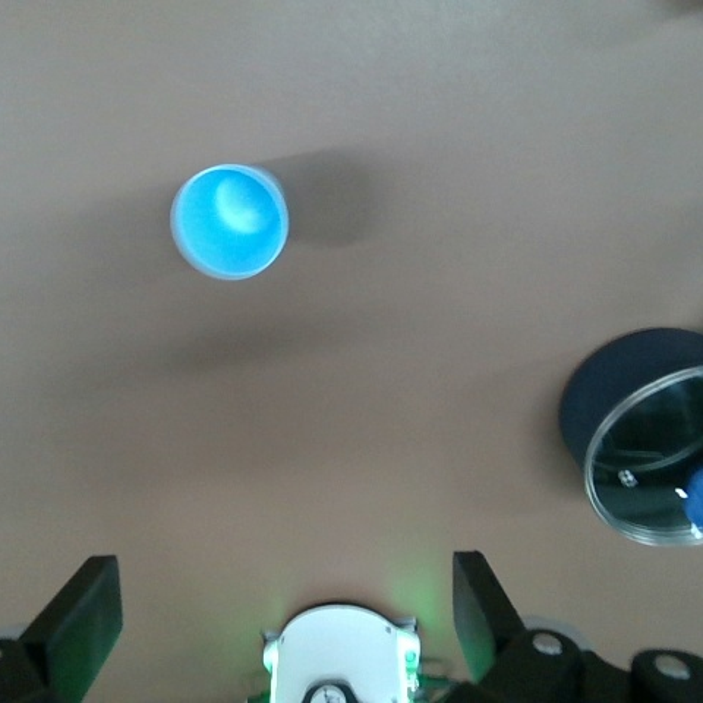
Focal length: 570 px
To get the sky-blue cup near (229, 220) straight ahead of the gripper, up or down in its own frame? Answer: It's up.
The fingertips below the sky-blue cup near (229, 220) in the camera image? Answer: Yep.
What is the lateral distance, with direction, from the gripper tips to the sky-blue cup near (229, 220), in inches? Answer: 2.5 inches left, approximately.
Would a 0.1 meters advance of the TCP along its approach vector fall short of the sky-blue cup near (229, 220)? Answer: yep
